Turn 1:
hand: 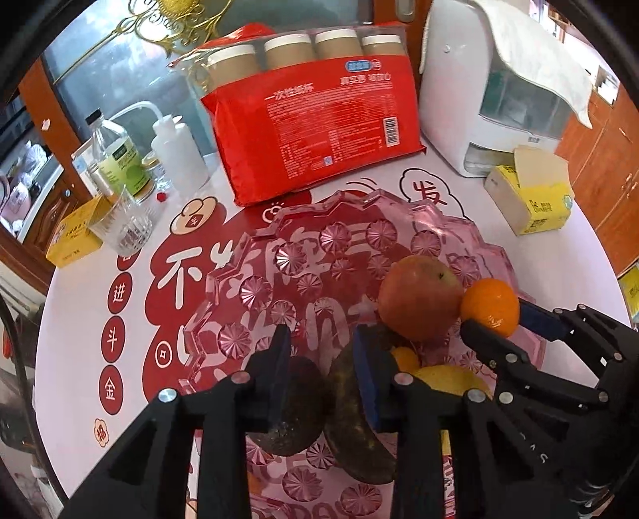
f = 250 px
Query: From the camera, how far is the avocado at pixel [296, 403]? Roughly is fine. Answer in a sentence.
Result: It's roughly 13cm from the lens.
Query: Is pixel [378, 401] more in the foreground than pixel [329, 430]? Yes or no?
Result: Yes
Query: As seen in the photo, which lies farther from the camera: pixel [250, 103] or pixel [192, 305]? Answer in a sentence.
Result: Pixel [192, 305] is farther.
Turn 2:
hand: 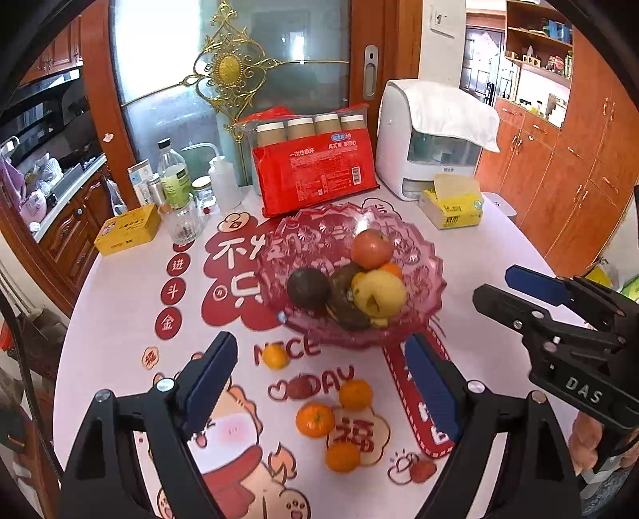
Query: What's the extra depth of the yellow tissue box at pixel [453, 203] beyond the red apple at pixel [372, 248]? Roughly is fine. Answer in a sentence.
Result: The yellow tissue box at pixel [453, 203] sits 10cm further back.
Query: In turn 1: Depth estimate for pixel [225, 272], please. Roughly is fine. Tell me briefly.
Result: Approximately 18cm.
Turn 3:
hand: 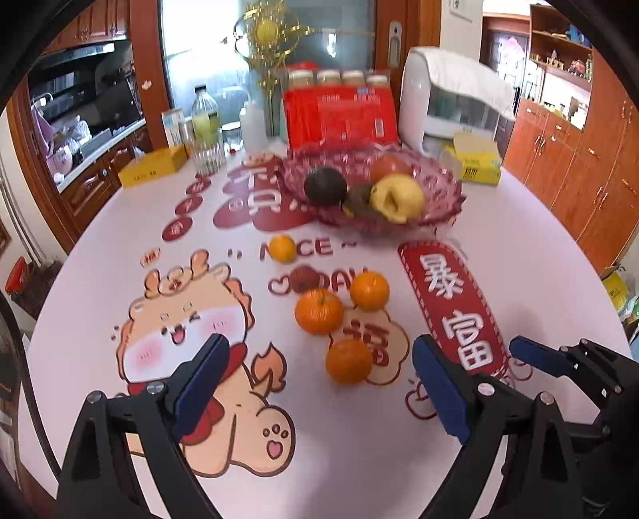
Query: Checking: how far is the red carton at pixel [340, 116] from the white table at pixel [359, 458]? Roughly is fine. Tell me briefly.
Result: 58cm or so.
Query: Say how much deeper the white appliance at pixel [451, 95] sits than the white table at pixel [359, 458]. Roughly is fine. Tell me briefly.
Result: 24cm, approximately.
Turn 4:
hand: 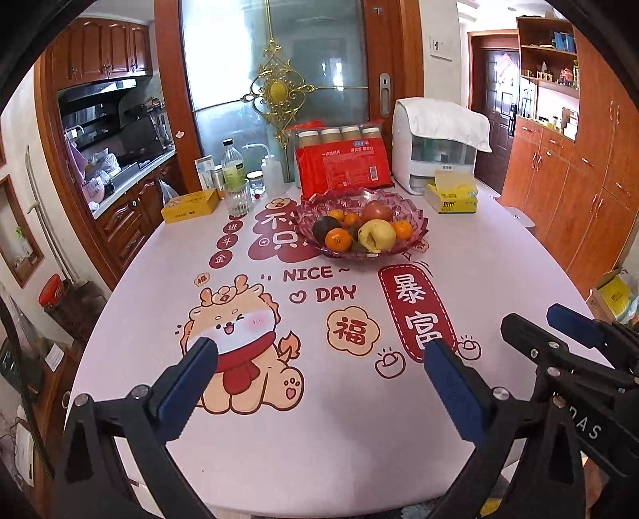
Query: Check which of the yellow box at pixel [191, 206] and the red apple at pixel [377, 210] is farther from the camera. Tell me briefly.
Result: The yellow box, I'd say.
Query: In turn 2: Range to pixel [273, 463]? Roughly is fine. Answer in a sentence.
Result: I'd estimate 22cm.
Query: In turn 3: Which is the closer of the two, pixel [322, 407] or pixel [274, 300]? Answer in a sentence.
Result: It's pixel [322, 407].
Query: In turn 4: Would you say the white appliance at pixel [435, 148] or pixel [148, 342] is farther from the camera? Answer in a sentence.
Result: That's the white appliance at pixel [435, 148].
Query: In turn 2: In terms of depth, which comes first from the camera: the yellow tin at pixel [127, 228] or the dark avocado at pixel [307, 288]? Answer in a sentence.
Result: Pretty sure it's the dark avocado.
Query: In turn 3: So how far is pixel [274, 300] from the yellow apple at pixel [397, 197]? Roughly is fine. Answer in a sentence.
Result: They're about 19cm apart.
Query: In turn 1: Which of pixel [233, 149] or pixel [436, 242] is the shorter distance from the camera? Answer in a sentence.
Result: Pixel [436, 242] is nearer.
